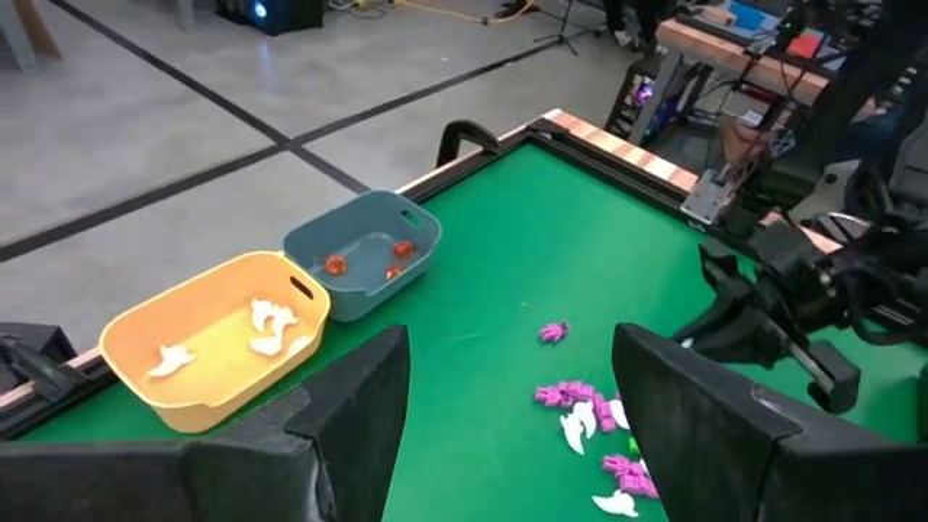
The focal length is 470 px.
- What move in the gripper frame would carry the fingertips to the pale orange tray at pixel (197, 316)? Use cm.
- In the end effector's own frame, reaching the pale orange tray at pixel (197, 316) takes a move of 24.7 cm left, 12.6 cm down and 27.0 cm forward.
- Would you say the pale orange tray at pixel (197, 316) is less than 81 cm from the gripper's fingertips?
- Yes.
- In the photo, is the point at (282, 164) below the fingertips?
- No.
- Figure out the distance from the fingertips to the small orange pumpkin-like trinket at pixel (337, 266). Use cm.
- My estimate: 42.6 cm.
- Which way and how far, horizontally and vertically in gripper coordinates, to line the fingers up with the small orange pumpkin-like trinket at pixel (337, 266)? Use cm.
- Move the gripper 15.4 cm left and 11.9 cm down.
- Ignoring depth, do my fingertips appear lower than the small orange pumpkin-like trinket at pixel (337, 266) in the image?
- Yes.
